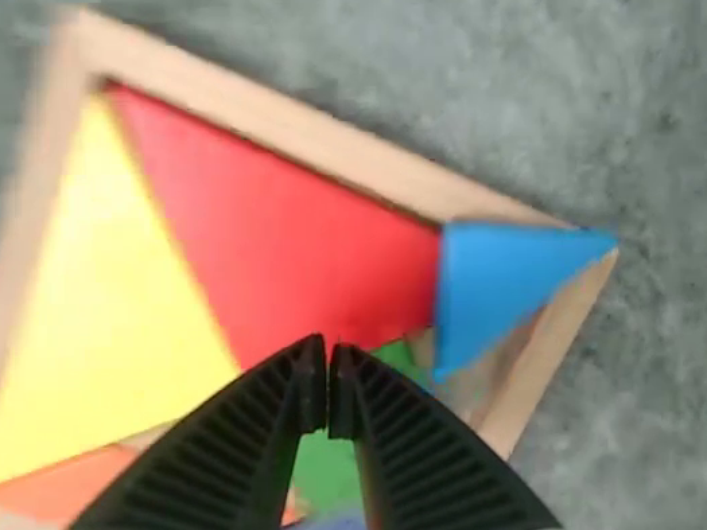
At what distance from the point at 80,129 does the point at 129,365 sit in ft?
0.166

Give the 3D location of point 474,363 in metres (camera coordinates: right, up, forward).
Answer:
(0.028, -0.023, 0.142)

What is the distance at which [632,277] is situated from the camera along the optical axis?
14.1 cm

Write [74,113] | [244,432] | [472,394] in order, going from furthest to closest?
[472,394] > [74,113] > [244,432]

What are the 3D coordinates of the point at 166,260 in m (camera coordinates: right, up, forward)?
(-0.039, 0.001, 0.128)

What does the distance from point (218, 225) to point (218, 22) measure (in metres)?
0.042

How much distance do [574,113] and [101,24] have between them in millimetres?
98

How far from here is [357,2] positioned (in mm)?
125

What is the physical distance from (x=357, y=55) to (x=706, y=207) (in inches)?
3.33

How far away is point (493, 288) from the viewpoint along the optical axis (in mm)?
125

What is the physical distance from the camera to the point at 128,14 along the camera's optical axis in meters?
0.124

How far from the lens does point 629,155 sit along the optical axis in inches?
5.27

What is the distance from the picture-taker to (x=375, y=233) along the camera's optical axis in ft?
0.418

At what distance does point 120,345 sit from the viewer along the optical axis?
0.435ft

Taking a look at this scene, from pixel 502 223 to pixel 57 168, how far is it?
0.300 ft

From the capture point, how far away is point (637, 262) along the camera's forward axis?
14.0 cm

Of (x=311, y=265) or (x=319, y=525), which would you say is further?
(x=319, y=525)

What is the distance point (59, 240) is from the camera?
127 mm

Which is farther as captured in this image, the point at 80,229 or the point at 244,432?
the point at 80,229

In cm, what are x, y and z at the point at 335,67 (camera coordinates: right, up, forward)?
(-0.4, 4.1, 12.8)

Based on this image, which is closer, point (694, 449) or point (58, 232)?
point (58, 232)

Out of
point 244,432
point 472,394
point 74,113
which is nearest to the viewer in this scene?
point 244,432

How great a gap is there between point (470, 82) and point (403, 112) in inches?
0.61
